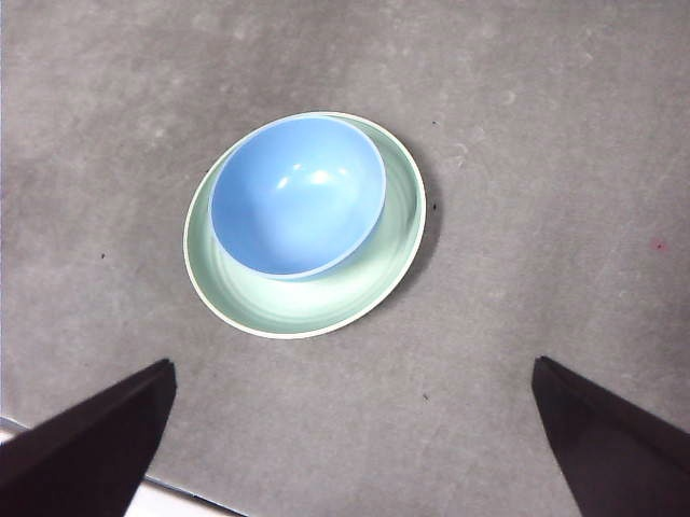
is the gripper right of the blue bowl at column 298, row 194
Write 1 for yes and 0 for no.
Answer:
1
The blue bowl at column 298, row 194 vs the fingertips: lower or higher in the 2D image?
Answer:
In the 2D image, the blue bowl at column 298, row 194 appears higher than the fingertips.
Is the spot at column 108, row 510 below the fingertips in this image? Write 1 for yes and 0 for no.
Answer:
1.
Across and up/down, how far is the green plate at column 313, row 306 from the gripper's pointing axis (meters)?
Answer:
To line the gripper up with the green plate at column 313, row 306 in its own frame, it should move 0.032 m to the left and 0.099 m down.
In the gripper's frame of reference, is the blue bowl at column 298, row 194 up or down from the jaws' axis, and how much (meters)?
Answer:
The up/down offset of the blue bowl at column 298, row 194 from the tool axis, in the gripper's frame, is 0.029 m down.
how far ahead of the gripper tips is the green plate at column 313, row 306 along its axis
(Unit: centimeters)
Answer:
23.2 cm in the pointing direction.
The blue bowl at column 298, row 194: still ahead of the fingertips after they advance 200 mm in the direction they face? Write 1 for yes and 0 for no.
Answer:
1
